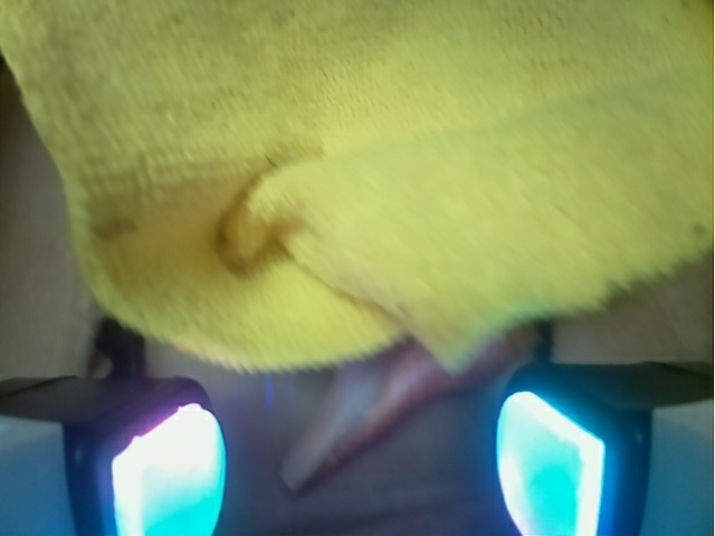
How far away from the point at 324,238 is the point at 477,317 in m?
0.028

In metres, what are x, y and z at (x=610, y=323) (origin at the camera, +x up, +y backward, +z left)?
(-0.012, -0.088, -0.068)

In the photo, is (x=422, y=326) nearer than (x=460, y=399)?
Yes

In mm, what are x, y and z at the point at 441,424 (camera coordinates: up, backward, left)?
(-37, -89, -25)

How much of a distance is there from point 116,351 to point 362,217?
0.250ft

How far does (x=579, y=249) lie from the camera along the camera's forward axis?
5.4 cm

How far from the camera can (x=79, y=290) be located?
0.314 ft

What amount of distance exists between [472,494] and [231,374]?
2.60 inches

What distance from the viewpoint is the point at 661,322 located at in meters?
0.088

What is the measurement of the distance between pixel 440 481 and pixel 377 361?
34mm

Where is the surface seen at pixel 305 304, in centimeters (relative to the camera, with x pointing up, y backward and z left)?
(-0.5, -6.6, 0.6)

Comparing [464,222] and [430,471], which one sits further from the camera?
[430,471]

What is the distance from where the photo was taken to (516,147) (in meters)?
0.065

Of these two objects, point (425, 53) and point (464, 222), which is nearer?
point (464, 222)

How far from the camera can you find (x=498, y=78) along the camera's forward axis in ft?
0.265

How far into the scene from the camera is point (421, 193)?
0.204 ft

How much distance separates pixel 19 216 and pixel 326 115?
0.303ft

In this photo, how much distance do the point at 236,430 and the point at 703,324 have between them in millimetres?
125

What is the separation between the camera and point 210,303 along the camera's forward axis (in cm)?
6.2

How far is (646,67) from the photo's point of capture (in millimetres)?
72

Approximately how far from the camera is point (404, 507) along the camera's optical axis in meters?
0.087
